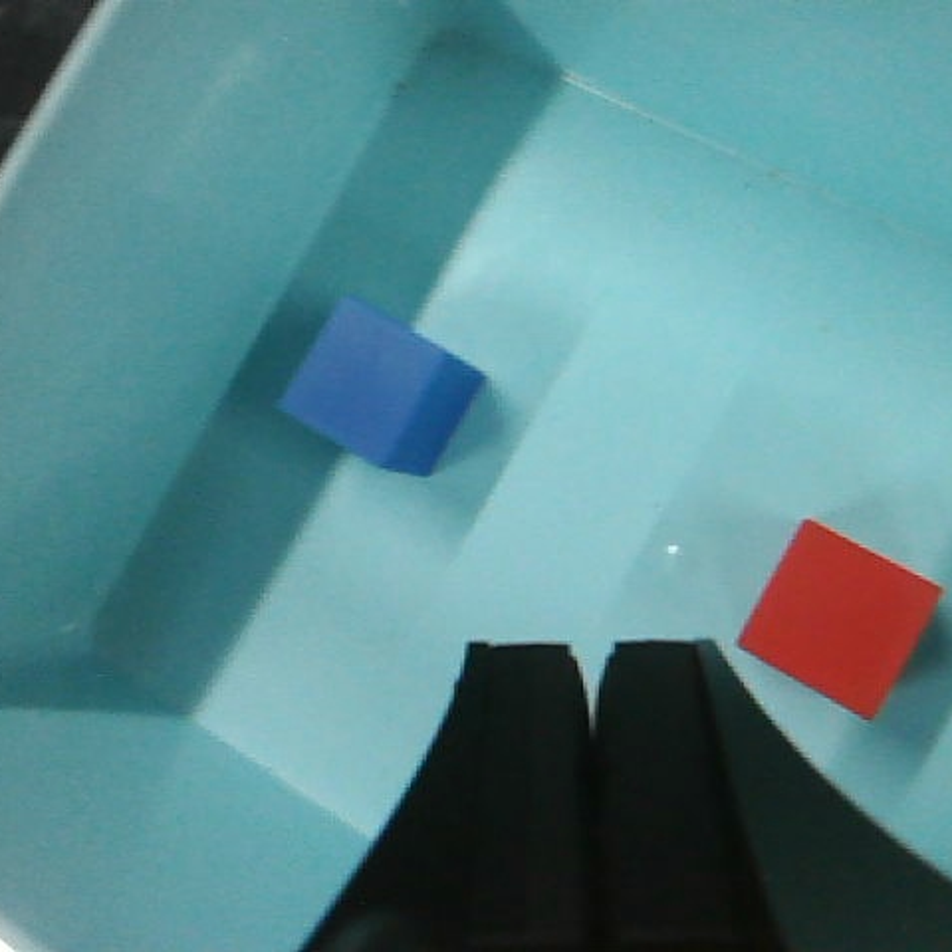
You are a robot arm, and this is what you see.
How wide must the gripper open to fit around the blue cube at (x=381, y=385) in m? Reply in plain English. Around 0.05 metres, I'd say.
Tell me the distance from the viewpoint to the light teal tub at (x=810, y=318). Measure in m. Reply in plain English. The camera is 0.29 metres from the light teal tub at (x=810, y=318).
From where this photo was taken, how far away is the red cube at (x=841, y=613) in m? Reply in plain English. It's roughly 0.23 metres from the lens.
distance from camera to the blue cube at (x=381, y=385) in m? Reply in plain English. Close to 0.27 metres.
